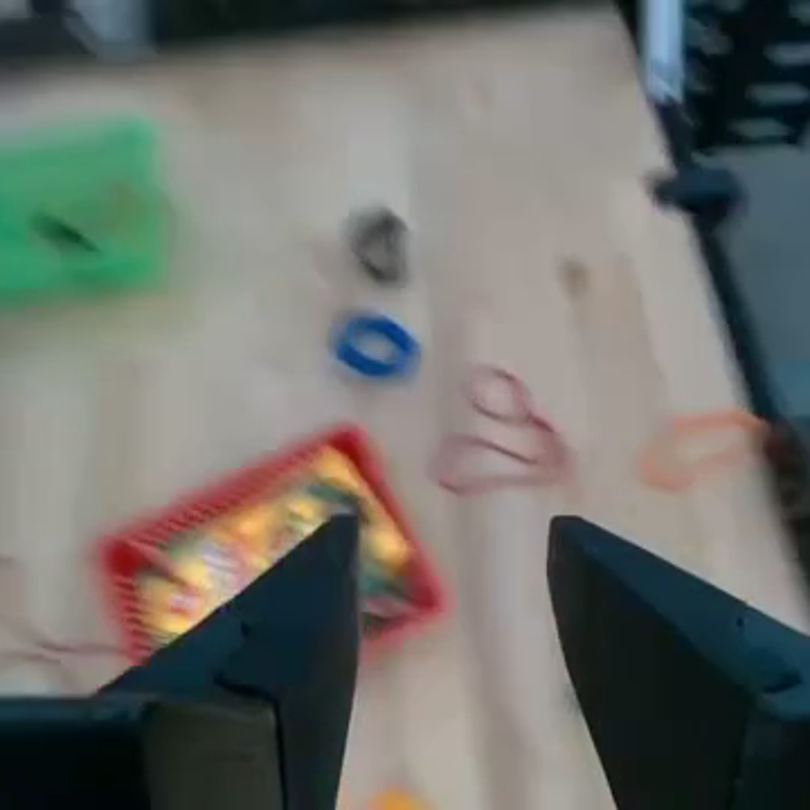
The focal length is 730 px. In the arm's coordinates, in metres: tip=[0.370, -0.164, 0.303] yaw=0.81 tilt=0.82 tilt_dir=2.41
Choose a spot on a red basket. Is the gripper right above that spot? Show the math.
Red basket: at (127, 543)
Where the gripper would land: (434, 713)
Gap right in the image ≈ -0.157 m
Gap up in the image ≈ 0.078 m
Image right, in the arm's axes = (cos(yaw), sin(yaw)) = (cos(0.81), sin(0.81)) = (0.689, 0.724)
Image up, in the arm's axes = (-sin(yaw), cos(yaw)) = (-0.724, 0.689)
Move = gap right × image right + gap up × image up = -0.157 × (0.689, 0.724) + 0.078 × (-0.724, 0.689) = (-0.165, -0.060) m
Target = tip + move = (0.370, -0.164) + (-0.165, -0.060) = (0.205, -0.224) m
Length of the move = √((-0.165)² + (-0.060)²) = 0.176 m
Lined up (within 0.02 m)? 0.176 ≥ 0.02, so no
